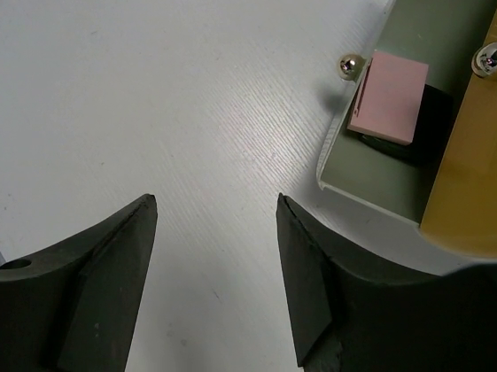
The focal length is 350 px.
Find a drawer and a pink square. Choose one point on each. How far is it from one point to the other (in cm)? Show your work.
Drawer: at (441, 11), depth ≈ 28.3 cm
Pink square: at (391, 90), depth ≈ 28.9 cm
Gap across the image ≈ 7.6 cm
Depth gap = 28.9 − 28.3 = 0.6 cm
Straight-line distance = √(gap across the image² + depth gap²) = √(7.6² + 0.6²) = 7.6 cm
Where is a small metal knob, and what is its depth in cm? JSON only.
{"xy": [493, 61], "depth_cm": 20.1}
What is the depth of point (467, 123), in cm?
22.3
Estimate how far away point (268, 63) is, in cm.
35.5
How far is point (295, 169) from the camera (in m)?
0.337
